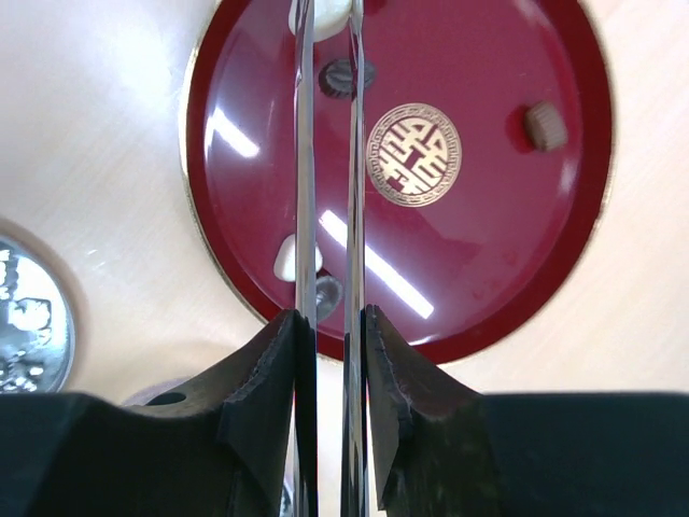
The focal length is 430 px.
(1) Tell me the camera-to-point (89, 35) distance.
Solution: About 9.3 inches
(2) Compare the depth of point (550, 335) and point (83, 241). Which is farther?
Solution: Point (550, 335)
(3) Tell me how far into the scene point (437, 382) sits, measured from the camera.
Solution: About 3.2 inches
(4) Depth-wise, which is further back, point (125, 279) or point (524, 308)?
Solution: Point (524, 308)
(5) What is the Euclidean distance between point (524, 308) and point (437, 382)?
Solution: About 10.7 inches
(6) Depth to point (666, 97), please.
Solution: About 13.4 inches
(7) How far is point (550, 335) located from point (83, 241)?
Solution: About 14.0 inches
